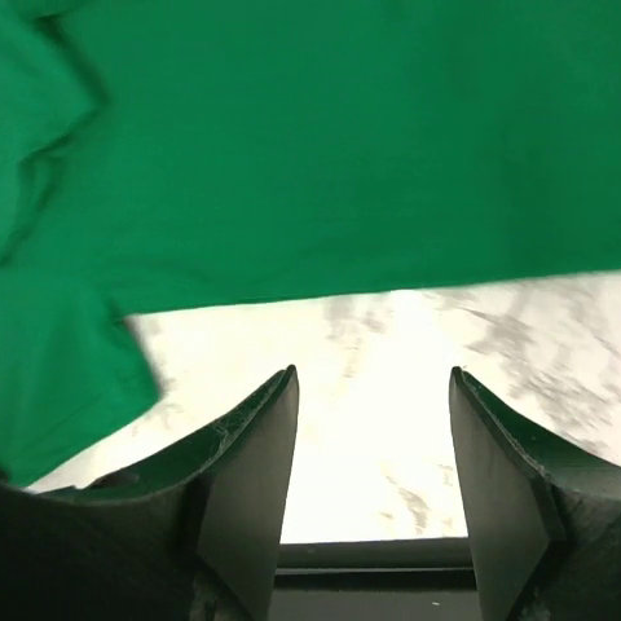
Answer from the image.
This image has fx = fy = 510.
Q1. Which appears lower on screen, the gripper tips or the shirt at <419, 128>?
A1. the gripper tips

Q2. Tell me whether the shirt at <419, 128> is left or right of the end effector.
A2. right

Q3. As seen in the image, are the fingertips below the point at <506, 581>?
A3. no

